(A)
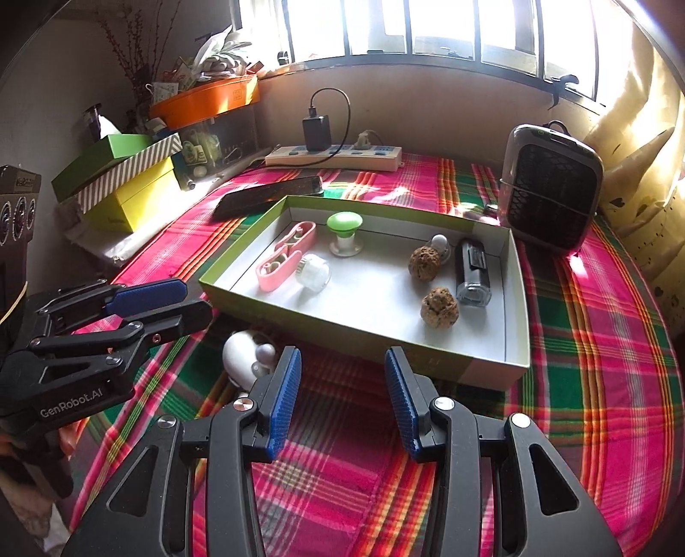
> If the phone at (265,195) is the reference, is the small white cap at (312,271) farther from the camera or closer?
closer
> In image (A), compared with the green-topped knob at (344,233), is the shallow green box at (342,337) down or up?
down
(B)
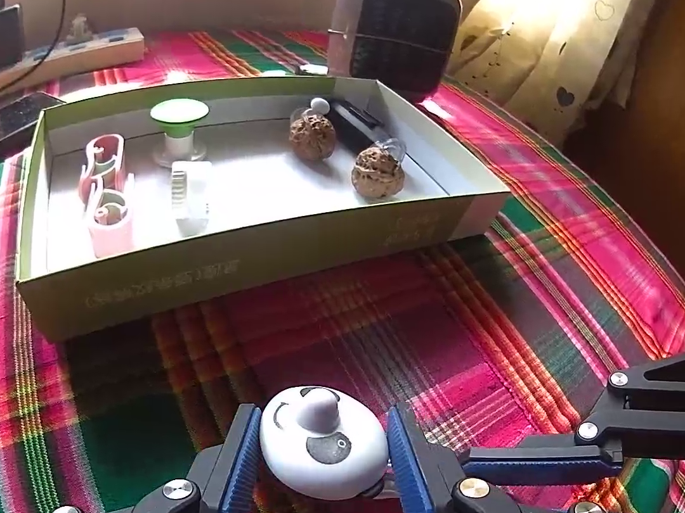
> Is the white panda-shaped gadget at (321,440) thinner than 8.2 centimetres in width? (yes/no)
Yes
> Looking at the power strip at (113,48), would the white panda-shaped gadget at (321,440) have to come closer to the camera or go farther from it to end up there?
farther
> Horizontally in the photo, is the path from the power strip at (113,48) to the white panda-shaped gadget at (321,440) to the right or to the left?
right
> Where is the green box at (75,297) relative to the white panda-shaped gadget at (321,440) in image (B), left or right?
left
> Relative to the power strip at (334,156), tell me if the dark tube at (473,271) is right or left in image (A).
right
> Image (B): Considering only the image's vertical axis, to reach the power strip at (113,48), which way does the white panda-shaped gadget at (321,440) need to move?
up
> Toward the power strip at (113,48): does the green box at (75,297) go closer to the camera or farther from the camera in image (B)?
farther
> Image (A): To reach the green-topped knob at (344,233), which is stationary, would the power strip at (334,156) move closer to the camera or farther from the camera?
closer
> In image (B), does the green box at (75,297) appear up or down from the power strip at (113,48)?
down
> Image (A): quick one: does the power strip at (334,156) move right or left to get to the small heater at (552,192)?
right
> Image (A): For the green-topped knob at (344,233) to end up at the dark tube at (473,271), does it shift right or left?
right
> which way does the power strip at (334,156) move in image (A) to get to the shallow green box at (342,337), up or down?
down
